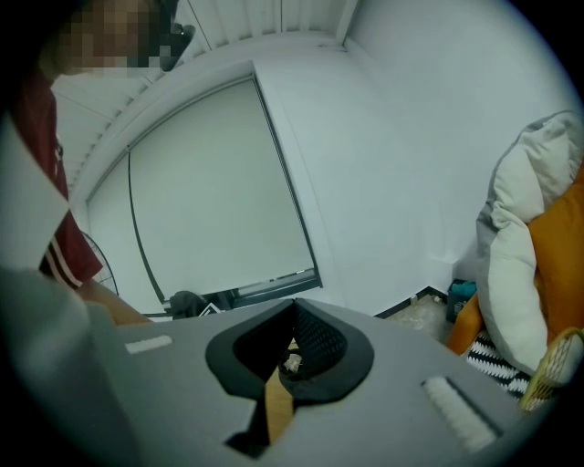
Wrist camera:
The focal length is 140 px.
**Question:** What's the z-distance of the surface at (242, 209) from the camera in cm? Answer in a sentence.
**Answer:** In camera coordinates, the surface at (242, 209) has a depth of 102.2 centimetres.

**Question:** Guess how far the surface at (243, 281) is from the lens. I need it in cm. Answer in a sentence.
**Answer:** The distance between the lens and the surface at (243, 281) is 106.5 centimetres.

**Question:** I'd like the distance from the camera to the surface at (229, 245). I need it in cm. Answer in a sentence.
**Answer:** From the look of it, the surface at (229, 245) is 104.1 centimetres from the camera.

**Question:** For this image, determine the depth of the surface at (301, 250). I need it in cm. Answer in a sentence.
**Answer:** Relative to the camera, the surface at (301, 250) sits at a depth of 105.5 centimetres.

